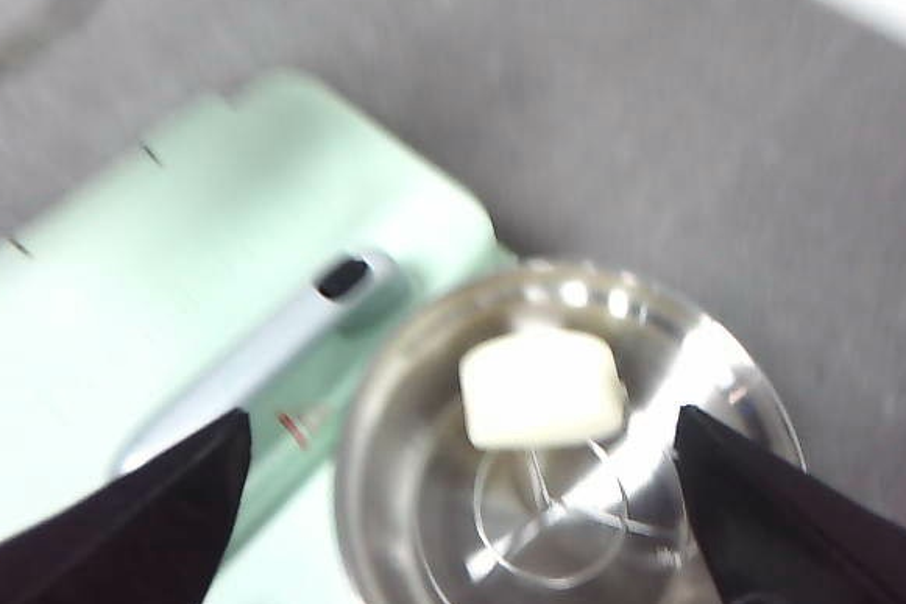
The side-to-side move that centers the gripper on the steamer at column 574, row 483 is 4.4 centimetres right.
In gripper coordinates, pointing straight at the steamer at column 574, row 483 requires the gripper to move down.
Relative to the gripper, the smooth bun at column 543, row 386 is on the right.
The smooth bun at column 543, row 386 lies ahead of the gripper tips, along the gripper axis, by 12.0 centimetres.
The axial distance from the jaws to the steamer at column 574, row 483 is 12.5 centimetres.
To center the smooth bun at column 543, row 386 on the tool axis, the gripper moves 2.9 centimetres right and 6.4 centimetres down.
